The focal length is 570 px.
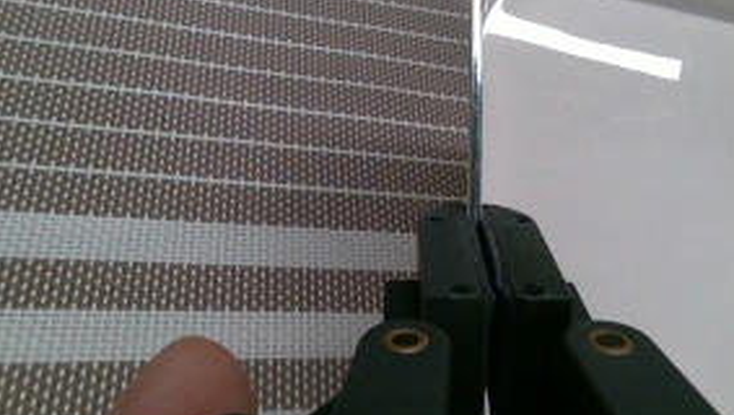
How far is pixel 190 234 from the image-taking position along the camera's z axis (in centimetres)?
14.0

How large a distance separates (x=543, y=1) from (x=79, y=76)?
123mm

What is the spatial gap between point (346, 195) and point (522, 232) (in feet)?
0.25

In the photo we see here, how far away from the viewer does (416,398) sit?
57 mm

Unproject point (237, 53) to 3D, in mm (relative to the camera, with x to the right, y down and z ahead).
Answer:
(-37, -45, 169)

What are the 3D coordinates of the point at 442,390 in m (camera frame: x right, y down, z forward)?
(0.008, 0.019, 0.058)

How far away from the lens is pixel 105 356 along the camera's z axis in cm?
12.3

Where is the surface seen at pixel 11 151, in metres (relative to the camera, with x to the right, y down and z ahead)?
(-0.082, -0.013, 0.139)

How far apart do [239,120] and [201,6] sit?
0.138 ft

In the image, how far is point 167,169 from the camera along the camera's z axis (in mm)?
146

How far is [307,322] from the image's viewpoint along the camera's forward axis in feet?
0.45

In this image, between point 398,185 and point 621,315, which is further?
point 398,185

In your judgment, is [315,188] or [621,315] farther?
[315,188]

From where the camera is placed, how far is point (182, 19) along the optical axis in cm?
17.0

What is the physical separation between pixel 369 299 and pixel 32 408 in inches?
2.88

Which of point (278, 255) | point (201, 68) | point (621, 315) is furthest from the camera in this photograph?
point (201, 68)

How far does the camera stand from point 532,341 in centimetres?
7.0

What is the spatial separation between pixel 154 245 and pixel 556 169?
9.5 centimetres

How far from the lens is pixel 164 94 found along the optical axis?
157mm

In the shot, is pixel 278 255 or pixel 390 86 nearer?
pixel 278 255

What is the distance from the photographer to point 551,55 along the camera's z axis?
142 millimetres

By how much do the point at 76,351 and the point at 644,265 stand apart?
125 mm

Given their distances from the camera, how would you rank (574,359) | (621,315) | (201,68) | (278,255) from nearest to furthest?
(574,359)
(621,315)
(278,255)
(201,68)
